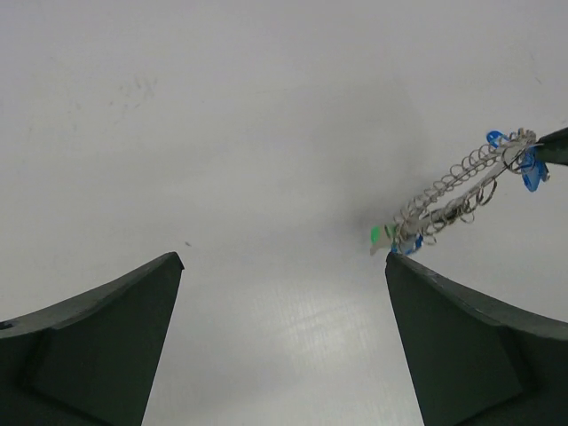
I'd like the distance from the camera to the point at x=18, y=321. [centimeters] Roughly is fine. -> 8 centimeters or so.
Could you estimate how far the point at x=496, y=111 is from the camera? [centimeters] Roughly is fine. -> Looks like 46 centimeters.
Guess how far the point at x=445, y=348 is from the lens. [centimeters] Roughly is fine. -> 9 centimeters or so.
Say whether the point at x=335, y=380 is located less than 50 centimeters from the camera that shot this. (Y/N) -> Y
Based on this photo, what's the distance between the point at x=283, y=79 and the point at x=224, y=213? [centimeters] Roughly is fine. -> About 19 centimeters apart.
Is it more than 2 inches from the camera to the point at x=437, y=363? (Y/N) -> Y
